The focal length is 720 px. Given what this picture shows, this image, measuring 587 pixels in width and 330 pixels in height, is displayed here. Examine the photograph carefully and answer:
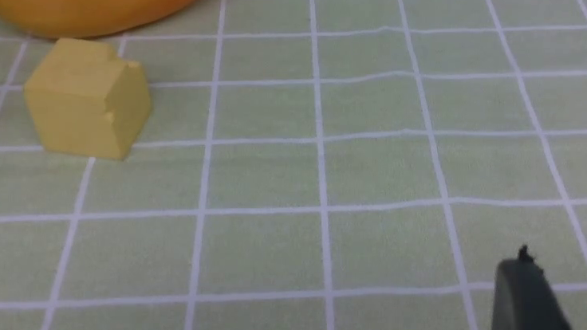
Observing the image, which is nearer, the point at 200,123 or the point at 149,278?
the point at 149,278

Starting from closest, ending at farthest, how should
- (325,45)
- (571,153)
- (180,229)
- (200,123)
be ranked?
(180,229) → (571,153) → (200,123) → (325,45)

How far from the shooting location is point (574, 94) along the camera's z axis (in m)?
0.33

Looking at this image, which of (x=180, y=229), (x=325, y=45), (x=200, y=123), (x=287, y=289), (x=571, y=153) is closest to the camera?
(x=287, y=289)

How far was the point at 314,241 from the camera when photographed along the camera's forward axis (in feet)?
0.90

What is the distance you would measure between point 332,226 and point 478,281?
5.8cm

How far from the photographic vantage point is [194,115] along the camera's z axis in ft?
1.07

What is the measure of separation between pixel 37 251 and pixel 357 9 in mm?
203

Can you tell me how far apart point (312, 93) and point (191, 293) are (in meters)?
0.12

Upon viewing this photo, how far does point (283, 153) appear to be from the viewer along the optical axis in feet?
1.01

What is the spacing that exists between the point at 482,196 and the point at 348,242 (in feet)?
0.19

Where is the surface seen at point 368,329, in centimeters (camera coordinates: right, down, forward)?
(2.6, 5.6, 24.7)

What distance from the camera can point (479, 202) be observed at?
28.5 cm

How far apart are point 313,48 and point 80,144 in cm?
12.3

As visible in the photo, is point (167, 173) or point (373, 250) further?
point (167, 173)

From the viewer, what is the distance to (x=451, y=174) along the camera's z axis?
0.971 ft

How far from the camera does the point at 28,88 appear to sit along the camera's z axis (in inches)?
11.42

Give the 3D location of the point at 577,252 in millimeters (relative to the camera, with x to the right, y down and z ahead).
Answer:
(105, 32, 267)

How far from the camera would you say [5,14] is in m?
0.35

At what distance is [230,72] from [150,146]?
0.191 feet

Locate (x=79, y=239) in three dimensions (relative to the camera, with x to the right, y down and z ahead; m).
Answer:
(-0.081, 0.028, 0.279)

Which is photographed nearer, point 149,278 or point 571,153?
point 149,278

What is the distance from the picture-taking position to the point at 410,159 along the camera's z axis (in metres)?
0.30
